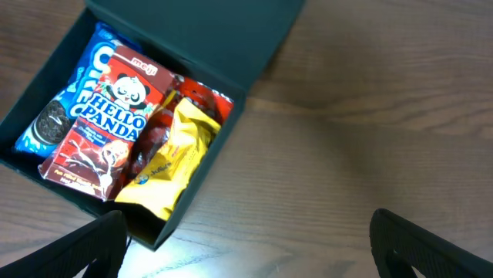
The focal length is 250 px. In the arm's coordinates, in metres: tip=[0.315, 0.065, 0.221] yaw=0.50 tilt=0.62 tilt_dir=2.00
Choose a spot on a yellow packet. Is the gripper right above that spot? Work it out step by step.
Yellow packet: at (152, 190)
Going straight down, the gripper lands at: (235, 198)
Gap right in the image ≈ -0.082 m
Gap up in the image ≈ 0.011 m
Image right, in the arm's axes = (cos(yaw), sin(yaw)) = (cos(0.50), sin(0.50)) = (0.878, 0.479)
Image up, in the arm's axes = (-sin(yaw), cos(yaw)) = (-0.479, 0.878)
Move = gap right × image right + gap up × image up = -0.082 × (0.878, 0.479) + 0.011 × (-0.479, 0.878) = (-0.077, -0.030) m
Target = tip + move = (0.315, 0.065) + (-0.077, -0.030) = (0.238, 0.035) m
Length of the move = √((-0.077)² + (-0.030)²) = 0.083 m
Lined up (within 0.02 m)? 0.083 ≥ 0.02, so no
